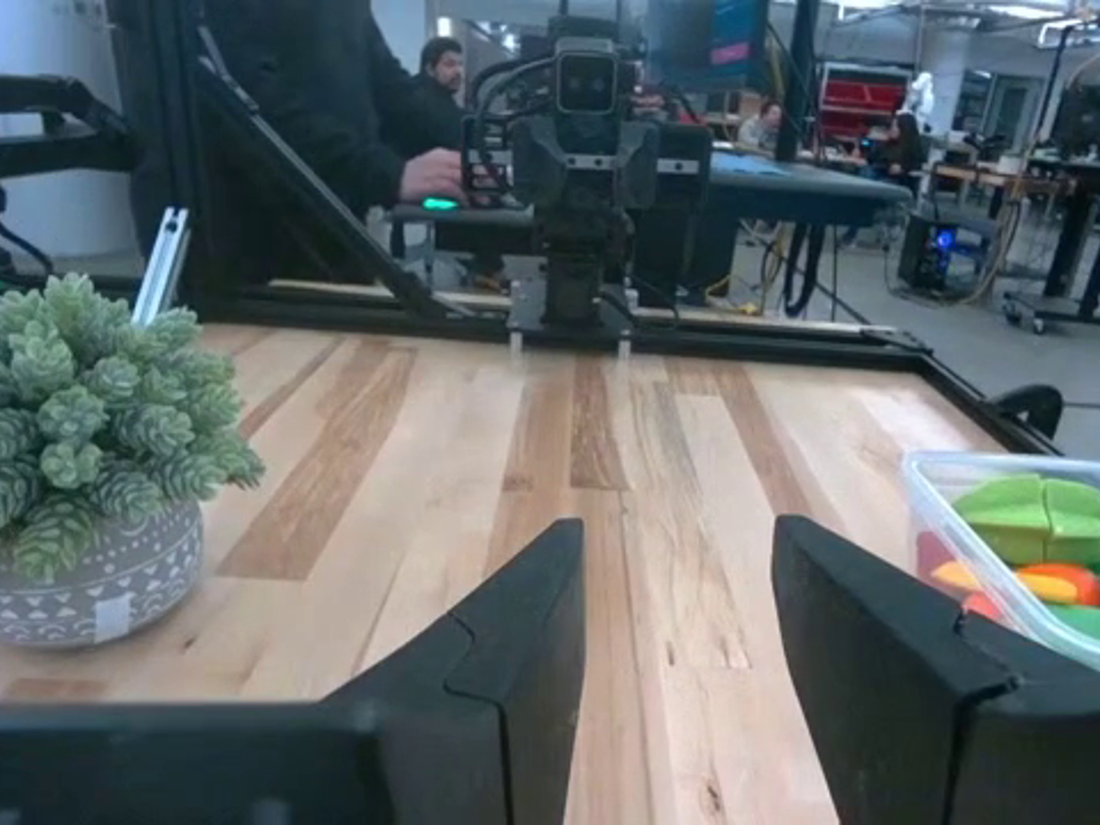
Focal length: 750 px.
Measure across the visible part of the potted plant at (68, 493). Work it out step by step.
True size ≈ 14.8 cm
Endpoints: (68, 278), (68, 645)
Apparent size = 645 − 278 = 367 px
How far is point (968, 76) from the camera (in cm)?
481.9
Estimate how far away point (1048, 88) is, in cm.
464.0
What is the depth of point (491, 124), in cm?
55.1
